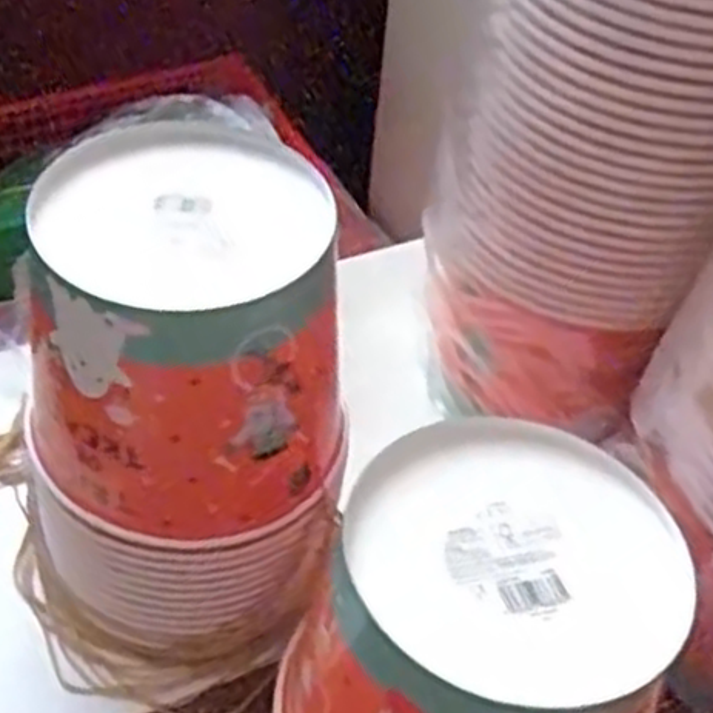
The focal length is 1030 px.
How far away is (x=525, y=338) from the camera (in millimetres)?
622

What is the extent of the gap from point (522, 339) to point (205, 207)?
244 mm

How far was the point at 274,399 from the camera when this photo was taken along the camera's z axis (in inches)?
17.37

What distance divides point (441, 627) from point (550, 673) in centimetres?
4.0

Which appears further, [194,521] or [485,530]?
[194,521]

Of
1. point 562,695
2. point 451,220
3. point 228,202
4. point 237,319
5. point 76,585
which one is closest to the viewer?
point 562,695

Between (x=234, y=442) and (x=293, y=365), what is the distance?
0.137ft

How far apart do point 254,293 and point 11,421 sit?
0.296m

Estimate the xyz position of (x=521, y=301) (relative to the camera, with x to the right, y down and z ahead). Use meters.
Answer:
(0.094, -0.032, 0.601)

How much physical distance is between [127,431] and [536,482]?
6.78 inches

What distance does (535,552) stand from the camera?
1.329 ft

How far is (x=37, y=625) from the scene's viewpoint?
546 millimetres

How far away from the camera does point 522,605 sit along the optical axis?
1.265ft

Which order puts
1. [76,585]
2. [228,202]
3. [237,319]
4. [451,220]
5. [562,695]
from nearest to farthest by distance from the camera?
[562,695]
[237,319]
[228,202]
[76,585]
[451,220]

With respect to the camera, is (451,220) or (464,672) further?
(451,220)

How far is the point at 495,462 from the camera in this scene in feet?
1.423

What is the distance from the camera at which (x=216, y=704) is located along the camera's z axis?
531mm

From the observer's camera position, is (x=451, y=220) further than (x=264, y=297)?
Yes

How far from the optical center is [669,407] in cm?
48.8

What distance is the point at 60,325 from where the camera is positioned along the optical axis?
0.411 meters

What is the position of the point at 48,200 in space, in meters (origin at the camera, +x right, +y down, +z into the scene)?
(-0.135, -0.068, 0.445)

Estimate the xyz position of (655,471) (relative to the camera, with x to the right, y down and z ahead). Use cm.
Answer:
(14.1, 5.5, 50.0)

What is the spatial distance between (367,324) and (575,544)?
14.66 inches
